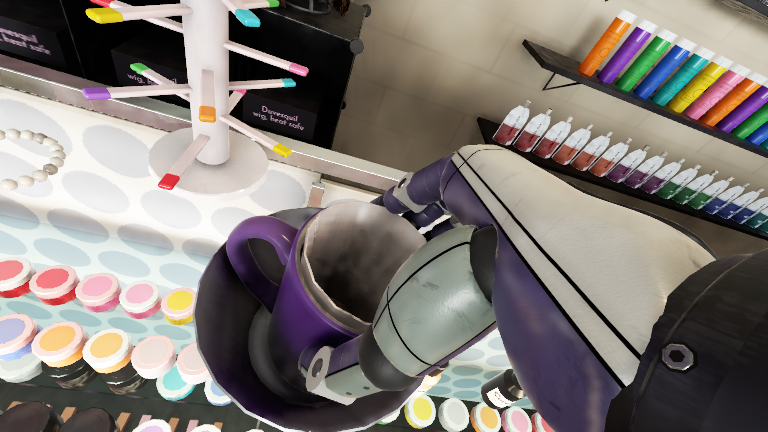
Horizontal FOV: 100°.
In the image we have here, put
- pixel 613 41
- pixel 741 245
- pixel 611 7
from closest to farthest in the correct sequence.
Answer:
pixel 613 41 → pixel 611 7 → pixel 741 245

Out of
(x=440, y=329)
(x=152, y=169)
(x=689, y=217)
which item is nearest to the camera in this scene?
(x=440, y=329)

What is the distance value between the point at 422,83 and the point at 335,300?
1395 millimetres

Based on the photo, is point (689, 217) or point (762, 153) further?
point (689, 217)

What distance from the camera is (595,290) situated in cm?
5.5

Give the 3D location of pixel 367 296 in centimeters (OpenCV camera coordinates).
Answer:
(-1.1, 5.4, 21.8)

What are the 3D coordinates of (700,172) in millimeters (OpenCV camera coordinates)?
(1717, -236, 1751)

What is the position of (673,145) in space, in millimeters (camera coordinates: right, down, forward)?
(1469, -358, 1638)

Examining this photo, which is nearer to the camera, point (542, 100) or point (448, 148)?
point (542, 100)

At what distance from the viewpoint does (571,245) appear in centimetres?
6.2

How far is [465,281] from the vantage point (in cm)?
7.9

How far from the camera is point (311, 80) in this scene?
102.9 cm

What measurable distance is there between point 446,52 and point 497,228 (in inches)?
57.70

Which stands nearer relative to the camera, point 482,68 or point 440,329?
point 440,329

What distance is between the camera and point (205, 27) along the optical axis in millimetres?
212

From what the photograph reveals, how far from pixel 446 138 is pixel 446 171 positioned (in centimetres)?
159.3

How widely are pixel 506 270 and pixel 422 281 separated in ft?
0.077

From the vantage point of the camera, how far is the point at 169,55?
864mm

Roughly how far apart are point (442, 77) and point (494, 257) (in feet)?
4.929

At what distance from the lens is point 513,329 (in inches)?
2.61

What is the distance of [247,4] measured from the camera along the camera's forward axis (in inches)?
9.40

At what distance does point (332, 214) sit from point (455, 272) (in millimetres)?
102

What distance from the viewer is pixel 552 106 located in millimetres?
1508
